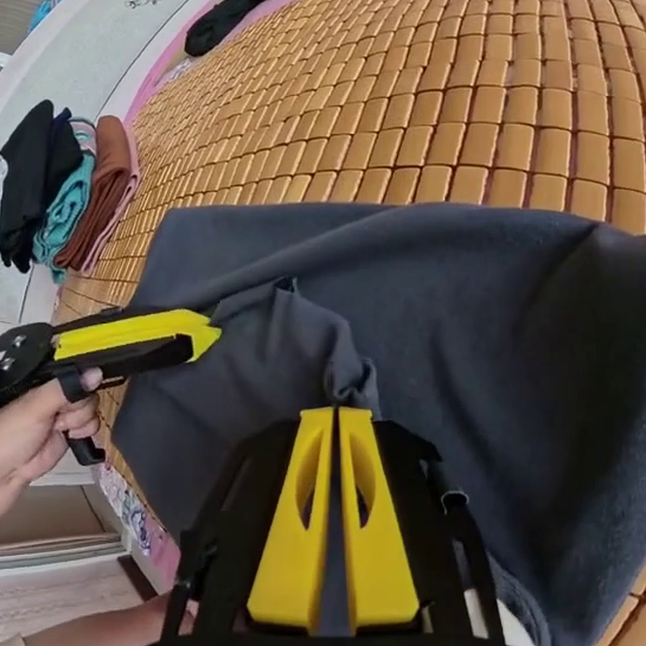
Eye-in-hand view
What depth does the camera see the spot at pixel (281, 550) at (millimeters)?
59mm
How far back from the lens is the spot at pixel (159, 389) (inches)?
10.2in
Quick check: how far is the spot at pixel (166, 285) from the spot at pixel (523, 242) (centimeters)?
27.5cm
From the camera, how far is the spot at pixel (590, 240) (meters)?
0.111m
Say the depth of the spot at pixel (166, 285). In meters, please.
0.287m
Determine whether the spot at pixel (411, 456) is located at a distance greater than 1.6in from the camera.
Yes
